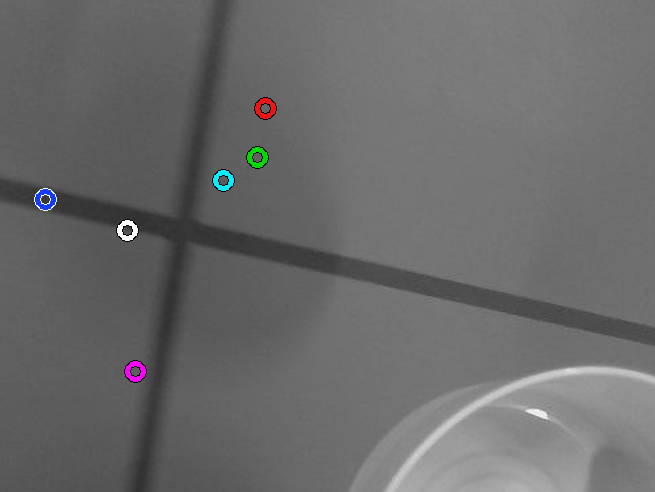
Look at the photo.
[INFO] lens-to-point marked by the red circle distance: 27.2cm
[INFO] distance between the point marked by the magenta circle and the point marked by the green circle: 10.5cm
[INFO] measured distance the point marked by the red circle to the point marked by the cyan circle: 3.6cm
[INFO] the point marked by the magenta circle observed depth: 26.1cm
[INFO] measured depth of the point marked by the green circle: 27.2cm
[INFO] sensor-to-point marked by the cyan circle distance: 26.8cm
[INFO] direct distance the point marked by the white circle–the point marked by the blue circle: 3.5cm
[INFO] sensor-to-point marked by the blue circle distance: 25.1cm
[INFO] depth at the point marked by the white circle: 25.9cm
